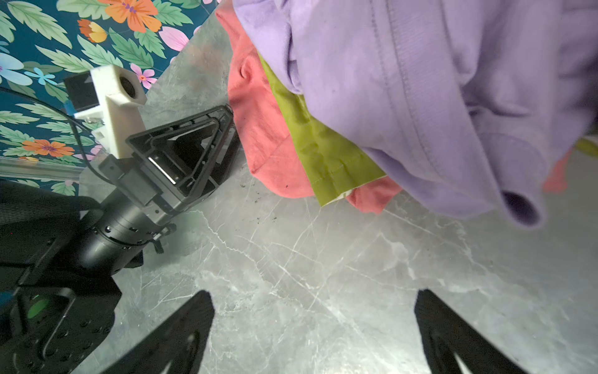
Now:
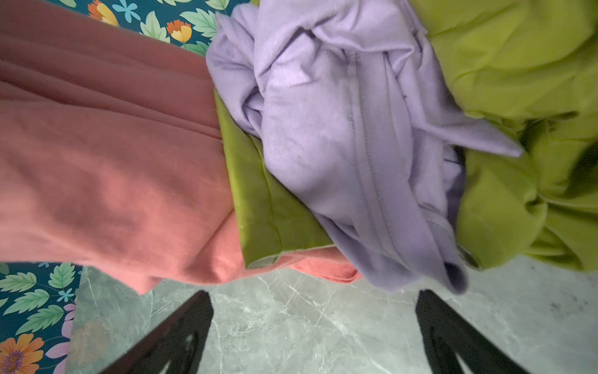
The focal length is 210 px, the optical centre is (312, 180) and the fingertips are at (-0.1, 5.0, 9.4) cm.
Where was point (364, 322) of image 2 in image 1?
[364, 310]
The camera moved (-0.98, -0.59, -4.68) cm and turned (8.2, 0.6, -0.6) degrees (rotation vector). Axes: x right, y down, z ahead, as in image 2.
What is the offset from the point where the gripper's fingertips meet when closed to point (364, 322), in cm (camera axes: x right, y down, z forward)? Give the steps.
Match in image 1: (364, 310)
Lens distortion: small
Without the rotation = (364, 310) rotated by (-8.2, -0.6, 0.6) degrees = (366, 356)
Shift in y = 356 - 322 = 34 px
Pixels from centre = 356 - 180 = 176 px
Depth = (focal length * move down - pixels from centre * move ahead) / shift = (210 * (-0.59) - 176 * (-4.68)) / 34 = (-123.9 - (-823.68)) / 34 = 699.78 / 34 = 20.6 cm
Right of the camera ~ 5.0 cm
Down from the camera ~ 13.1 cm
Offset = (right, down, depth) - fingertips = (5.0, 13.1, 20.6) - (-0.1, 5.0, 9.4) = (5.1, 8.1, 11.2) cm
Would closing now pinch that exact spot? no
